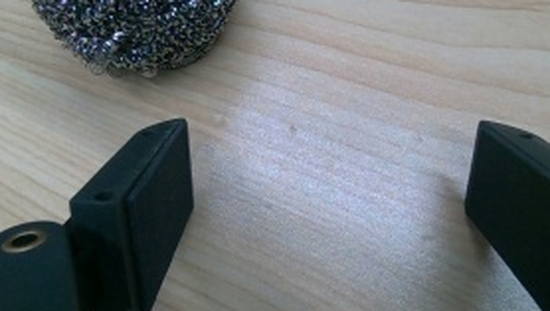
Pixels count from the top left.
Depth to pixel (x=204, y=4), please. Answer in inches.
4.1 in
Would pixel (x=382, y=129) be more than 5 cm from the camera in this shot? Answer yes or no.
yes
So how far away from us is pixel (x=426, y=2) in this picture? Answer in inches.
5.3 in
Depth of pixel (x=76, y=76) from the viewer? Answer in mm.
126 mm
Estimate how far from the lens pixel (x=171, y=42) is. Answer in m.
0.108 m
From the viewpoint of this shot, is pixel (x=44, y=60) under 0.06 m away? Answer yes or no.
no
